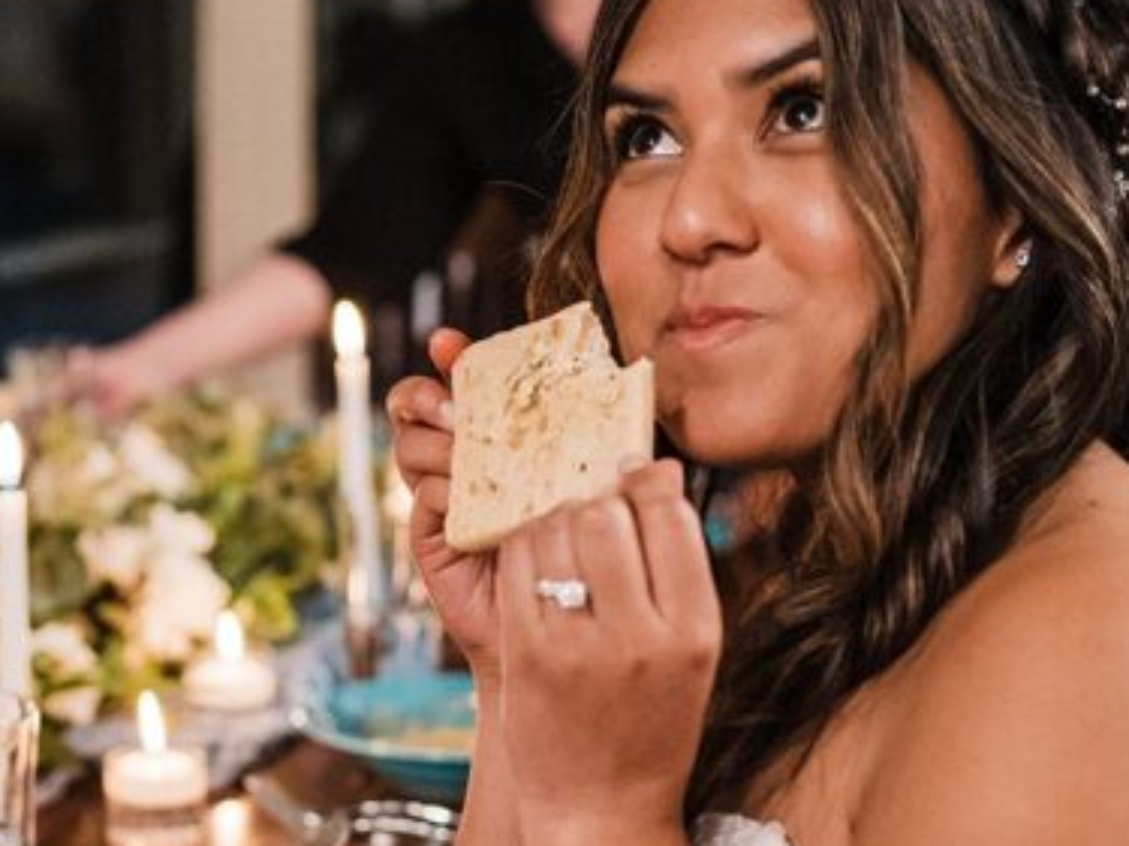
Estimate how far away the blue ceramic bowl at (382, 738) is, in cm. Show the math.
Endpoints: (302, 726), (475, 726)
Physical size ~ 14.0 cm
Size in the image = 475 - 302 = 173 px
Focal length ~ 2690 px
Depth = focal length * physical size / size in the image = 2690 * 14.0 / 173 = 217.7 cm
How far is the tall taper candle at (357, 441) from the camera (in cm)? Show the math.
Endpoints: (347, 300), (367, 620)
Physical size ~ 27.8 cm
Size in the image = sqrt((367 - 347)**2 + (620 - 300)**2) = 321 px
Depth = focal length * physical size / size in the image = 2690 * 27.8 / 321 = 233.0 cm
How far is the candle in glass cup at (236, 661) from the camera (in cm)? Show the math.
Endpoints: (230, 610), (230, 712)
Physical size ~ 8.3 cm
Size in the image = 712 - 610 = 102 px
Depth = focal length * physical size / size in the image = 2690 * 8.3 / 102 = 218.9 cm
